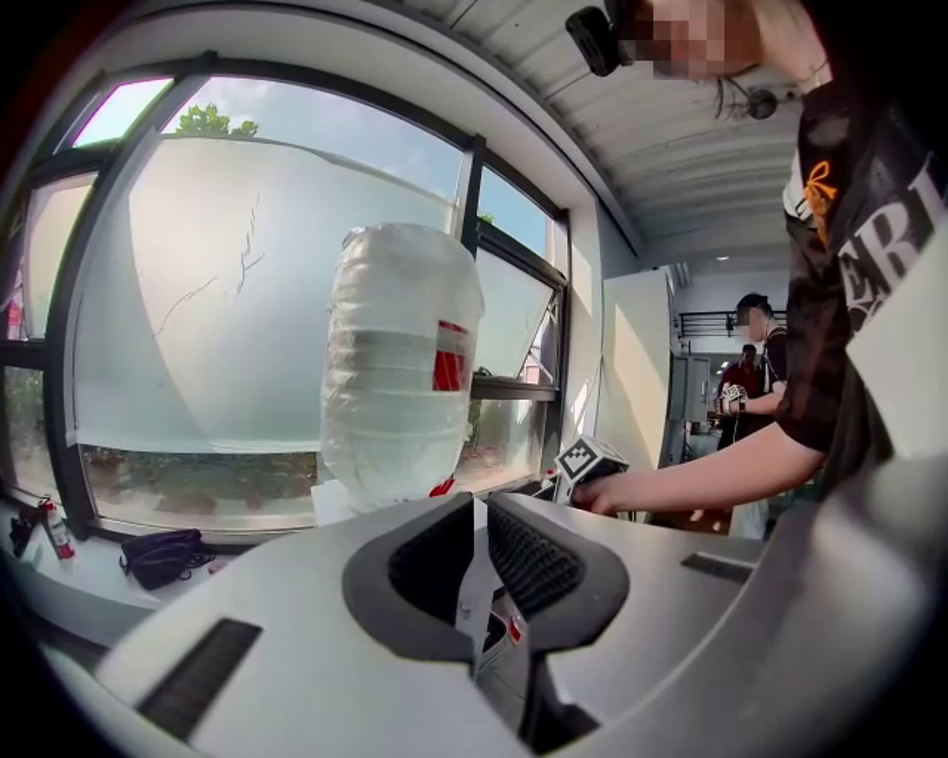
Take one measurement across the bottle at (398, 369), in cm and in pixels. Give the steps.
Physical size ≈ 22.5 cm
Edge pixels: (324, 362), (470, 376)
Apparent size = √((470 - 324)² + (376 - 362)²) = 147 px
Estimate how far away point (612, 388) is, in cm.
127.8
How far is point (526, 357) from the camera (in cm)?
146.2
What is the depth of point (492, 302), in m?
1.221
